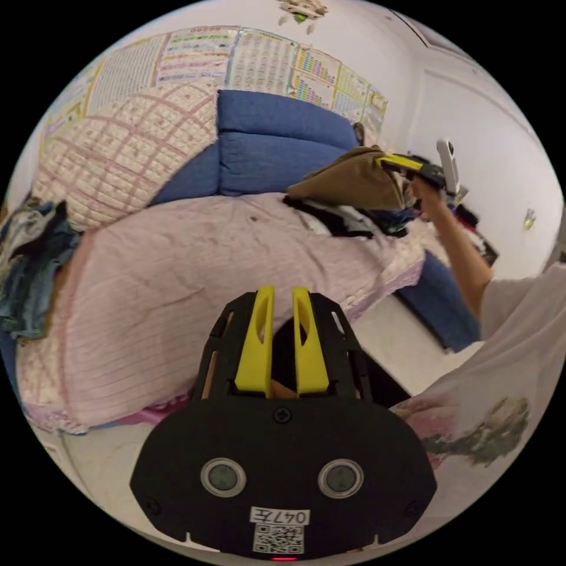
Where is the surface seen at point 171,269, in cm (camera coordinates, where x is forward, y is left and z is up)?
(47.9, 38.4, 6.7)

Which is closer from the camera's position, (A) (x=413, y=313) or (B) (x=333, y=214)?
(B) (x=333, y=214)

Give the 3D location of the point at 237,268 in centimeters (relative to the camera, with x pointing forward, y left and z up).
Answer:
(54.2, 16.2, 6.9)

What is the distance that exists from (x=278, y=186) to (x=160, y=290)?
102.8 centimetres

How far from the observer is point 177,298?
0.415m

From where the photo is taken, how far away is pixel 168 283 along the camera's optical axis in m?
0.440

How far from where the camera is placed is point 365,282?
0.671 m

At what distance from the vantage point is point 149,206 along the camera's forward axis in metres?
0.681

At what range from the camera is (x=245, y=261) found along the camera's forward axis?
22.58 inches

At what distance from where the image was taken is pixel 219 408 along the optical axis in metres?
0.048

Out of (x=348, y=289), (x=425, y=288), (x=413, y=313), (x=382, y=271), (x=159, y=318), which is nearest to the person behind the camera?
(x=159, y=318)

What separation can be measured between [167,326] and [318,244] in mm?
652

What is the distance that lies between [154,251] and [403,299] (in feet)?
7.874

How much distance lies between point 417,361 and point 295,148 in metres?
2.319

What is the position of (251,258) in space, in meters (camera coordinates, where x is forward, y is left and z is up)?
(0.589, 0.125, 0.111)

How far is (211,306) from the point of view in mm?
430

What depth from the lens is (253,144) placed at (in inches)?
32.38

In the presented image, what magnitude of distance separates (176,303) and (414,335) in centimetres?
224.3

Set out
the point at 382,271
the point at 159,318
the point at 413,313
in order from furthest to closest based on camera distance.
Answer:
the point at 413,313, the point at 382,271, the point at 159,318

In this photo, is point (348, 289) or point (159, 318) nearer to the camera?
point (159, 318)

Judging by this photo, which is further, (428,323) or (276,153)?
(428,323)

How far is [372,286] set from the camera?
72.0 centimetres

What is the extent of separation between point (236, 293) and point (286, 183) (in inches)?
38.96
